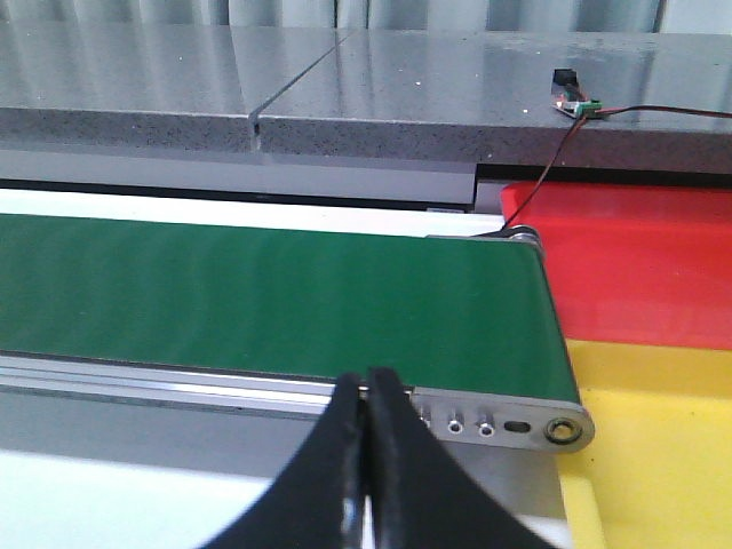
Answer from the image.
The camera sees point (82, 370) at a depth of 280 millimetres.
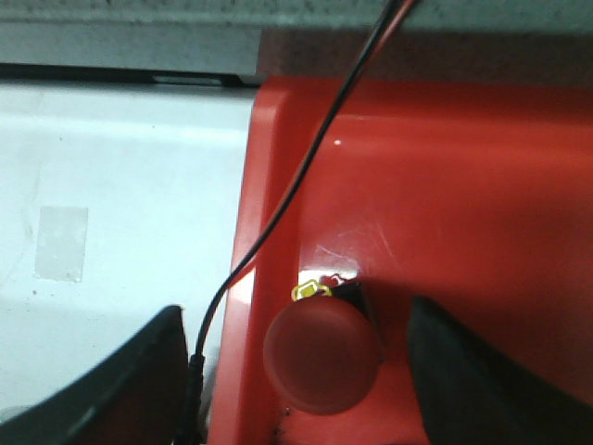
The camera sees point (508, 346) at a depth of 206 millimetres.
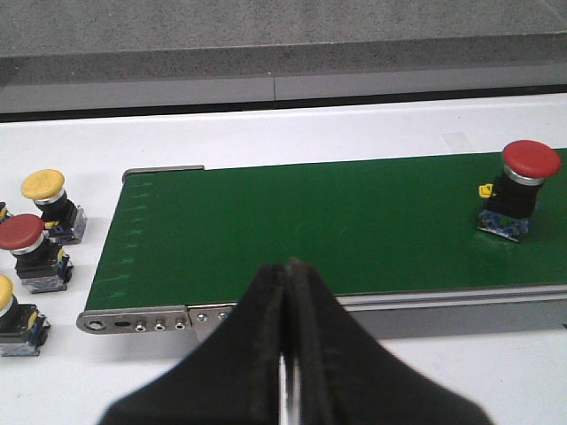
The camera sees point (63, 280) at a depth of 404 millimetres.
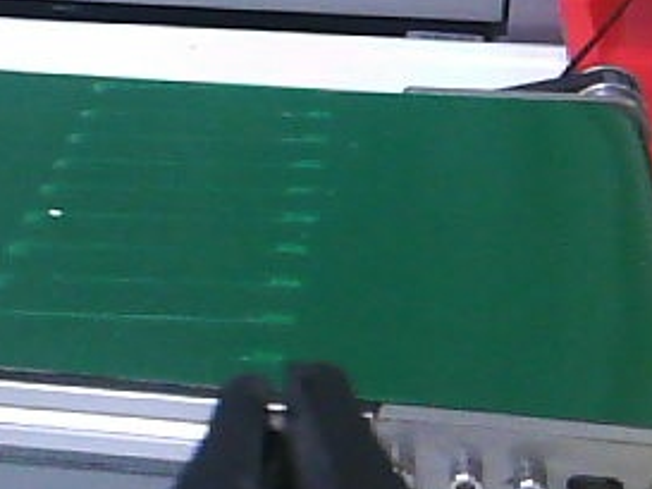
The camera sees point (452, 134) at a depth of 362 millimetres.
